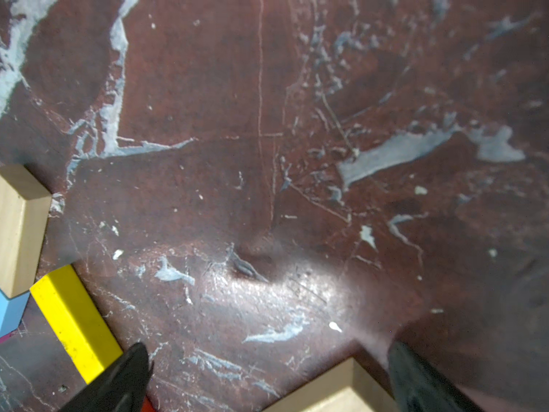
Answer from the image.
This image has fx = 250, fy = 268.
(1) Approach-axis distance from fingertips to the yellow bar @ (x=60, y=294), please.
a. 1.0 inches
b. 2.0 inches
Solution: b. 2.0 inches
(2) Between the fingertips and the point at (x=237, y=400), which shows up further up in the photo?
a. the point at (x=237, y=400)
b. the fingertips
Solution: b. the fingertips
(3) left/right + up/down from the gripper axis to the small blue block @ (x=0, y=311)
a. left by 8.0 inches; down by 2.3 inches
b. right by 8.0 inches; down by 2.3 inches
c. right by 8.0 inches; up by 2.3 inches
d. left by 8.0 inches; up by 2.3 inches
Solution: a. left by 8.0 inches; down by 2.3 inches
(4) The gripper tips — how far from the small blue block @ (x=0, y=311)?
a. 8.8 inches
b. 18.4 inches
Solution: a. 8.8 inches
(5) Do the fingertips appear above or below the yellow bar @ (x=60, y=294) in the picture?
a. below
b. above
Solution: a. below
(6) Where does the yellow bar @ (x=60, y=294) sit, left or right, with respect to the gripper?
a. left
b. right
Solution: a. left
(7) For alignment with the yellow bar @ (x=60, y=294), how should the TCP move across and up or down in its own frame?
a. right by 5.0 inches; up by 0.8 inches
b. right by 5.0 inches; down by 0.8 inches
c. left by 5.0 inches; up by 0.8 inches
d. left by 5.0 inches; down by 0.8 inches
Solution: d. left by 5.0 inches; down by 0.8 inches
